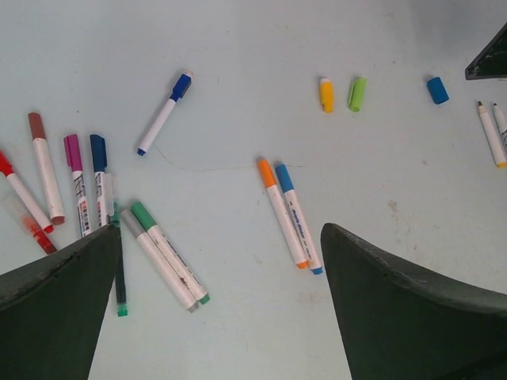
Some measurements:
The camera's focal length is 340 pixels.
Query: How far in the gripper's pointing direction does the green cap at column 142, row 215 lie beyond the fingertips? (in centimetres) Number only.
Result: 11.8
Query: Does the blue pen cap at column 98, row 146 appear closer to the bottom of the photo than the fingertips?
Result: No.
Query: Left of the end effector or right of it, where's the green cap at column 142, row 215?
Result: left
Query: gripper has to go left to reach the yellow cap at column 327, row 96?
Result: No.
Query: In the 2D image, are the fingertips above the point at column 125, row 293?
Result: Yes.
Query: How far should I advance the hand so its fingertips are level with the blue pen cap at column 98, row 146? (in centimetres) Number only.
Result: 17.8
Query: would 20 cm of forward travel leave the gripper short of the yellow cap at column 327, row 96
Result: Yes.
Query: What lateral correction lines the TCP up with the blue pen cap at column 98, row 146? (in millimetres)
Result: left 129
